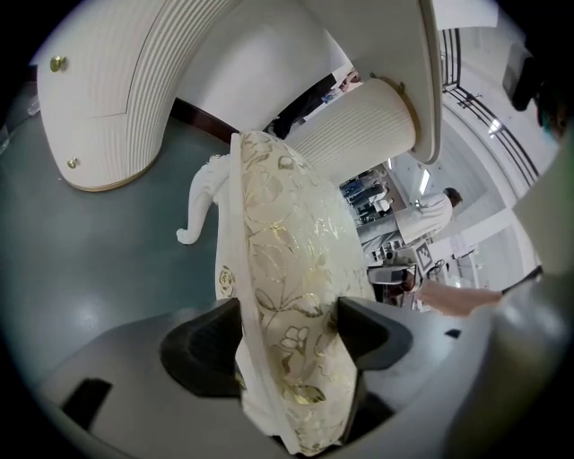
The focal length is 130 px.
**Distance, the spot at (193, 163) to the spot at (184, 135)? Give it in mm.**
Around 160 mm

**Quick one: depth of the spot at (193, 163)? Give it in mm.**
Around 452 mm

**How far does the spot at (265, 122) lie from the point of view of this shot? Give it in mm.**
Around 589 mm

